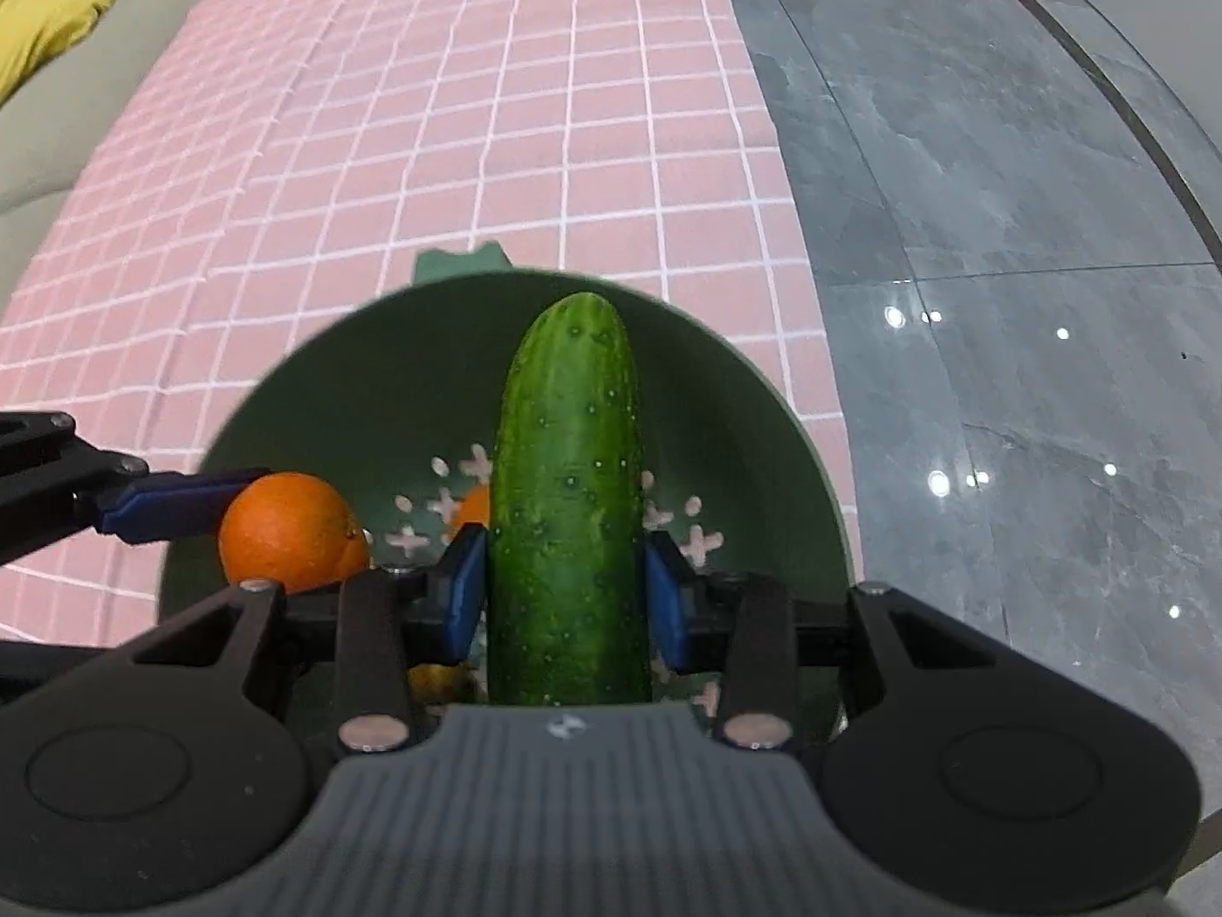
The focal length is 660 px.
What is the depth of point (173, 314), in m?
0.346
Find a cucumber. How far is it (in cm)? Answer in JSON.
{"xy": [569, 500], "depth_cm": 12.4}
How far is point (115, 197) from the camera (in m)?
0.450
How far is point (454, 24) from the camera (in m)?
0.447
